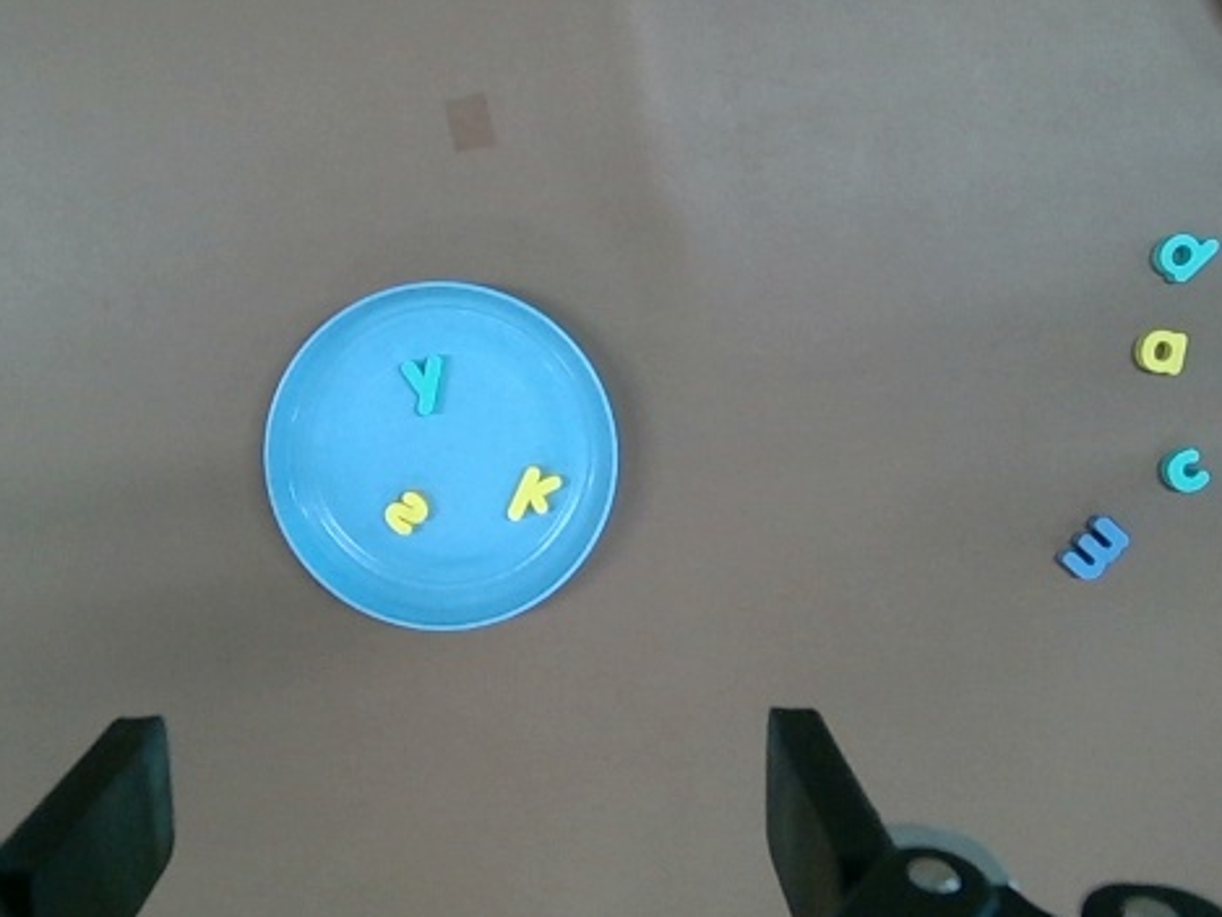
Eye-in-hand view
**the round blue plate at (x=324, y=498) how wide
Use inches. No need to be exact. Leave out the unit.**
8

